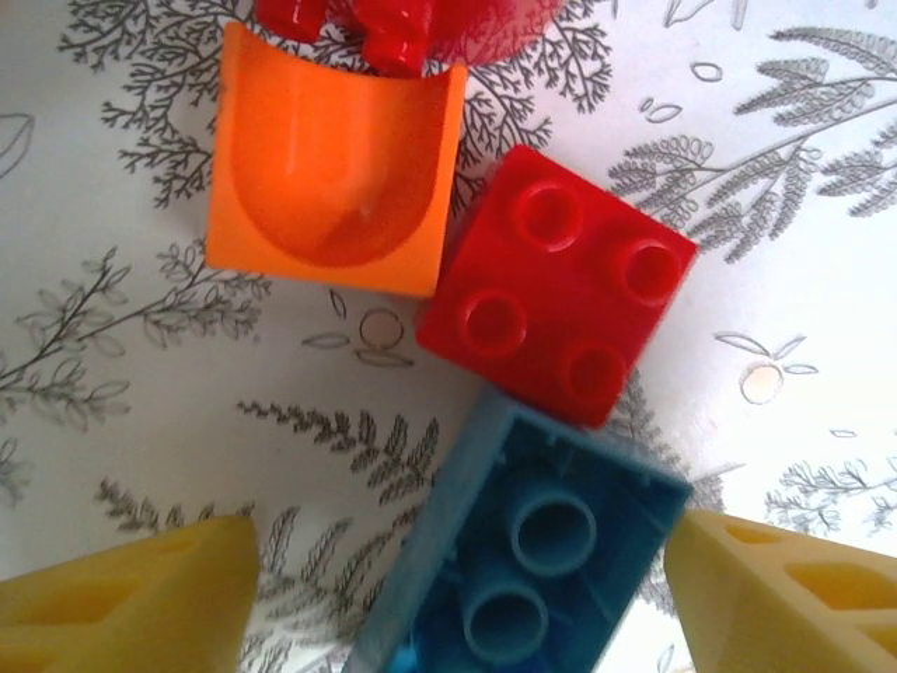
If a cursor that belongs on the red lego at (561, 288) sat on the orange curved lego at (330, 168) instead, which way would it be off, right or left?
=> Left
Would moving the orange curved lego at (330, 168) leftward in the camera view bring it horizontally closer to the upside-down blue lego at (540, 554)?
=> No
